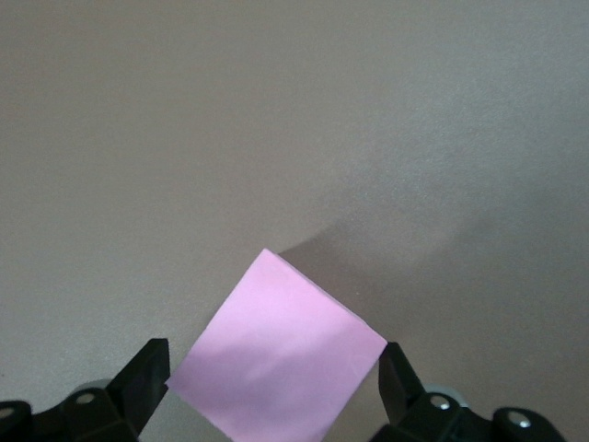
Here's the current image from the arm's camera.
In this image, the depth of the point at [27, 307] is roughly 19.6 cm.
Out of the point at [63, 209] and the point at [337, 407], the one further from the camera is the point at [63, 209].
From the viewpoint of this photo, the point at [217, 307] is 19.4 cm away.
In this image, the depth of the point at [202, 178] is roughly 20.3 cm.
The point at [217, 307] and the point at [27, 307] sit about 10.6 cm from each other.
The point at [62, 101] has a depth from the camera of 21.0 cm.
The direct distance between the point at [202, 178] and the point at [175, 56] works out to 7.7 cm.
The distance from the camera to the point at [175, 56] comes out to 21.2 cm.
